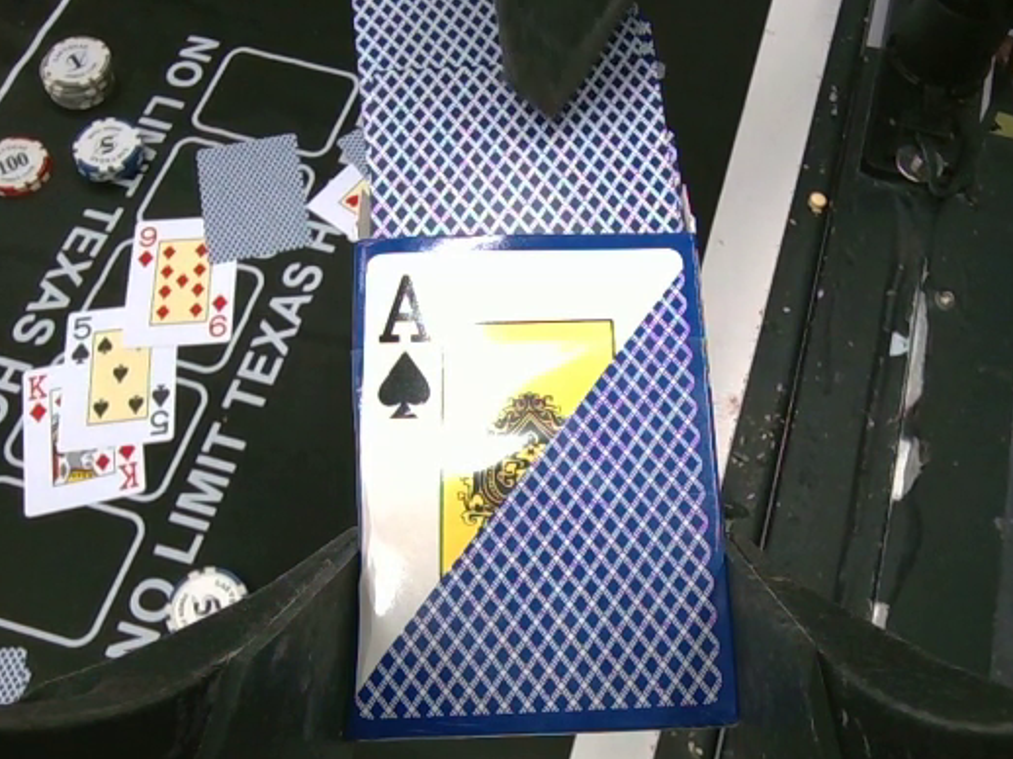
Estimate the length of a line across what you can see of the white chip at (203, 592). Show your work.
True span ≈ 3.3 cm
Opposite edges: (170, 609), (233, 577)
Apparent span = √((233 − 170)² + (609 − 577)²) = 71 px
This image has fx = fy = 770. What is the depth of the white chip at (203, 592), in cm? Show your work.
Distance = focal length × true span / apparent span = 770 × 3.3 / 71 = 35.8 cm
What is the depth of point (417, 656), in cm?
8.8
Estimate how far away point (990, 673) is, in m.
0.389
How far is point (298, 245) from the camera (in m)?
0.461
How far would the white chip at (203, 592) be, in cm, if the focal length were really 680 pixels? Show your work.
Distance = focal length × true span / apparent span = 680 × 3.3 / 71 = 31.6 cm
